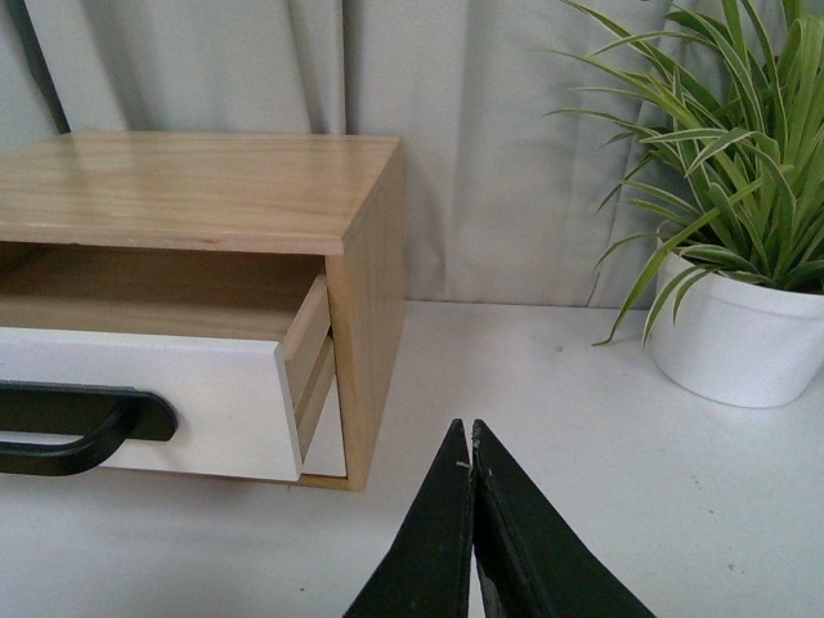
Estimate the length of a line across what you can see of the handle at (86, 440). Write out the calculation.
Actual span ≈ 3.7 cm
Edge pixels: (85, 471), (89, 386)
Span in the image = √((89 − 85)² + (471 − 386)²) = 85 px
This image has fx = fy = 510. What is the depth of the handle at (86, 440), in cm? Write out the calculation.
Distance = focal length × actual span / span in the image = 510 × 3.7 / 85 = 22.2 cm
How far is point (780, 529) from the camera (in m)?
0.369
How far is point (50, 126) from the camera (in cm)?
55.0
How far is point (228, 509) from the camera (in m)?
0.380
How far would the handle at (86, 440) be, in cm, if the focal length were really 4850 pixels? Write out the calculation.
Distance = focal length × actual span / span in the image = 4850 × 3.7 / 85 = 211.1 cm
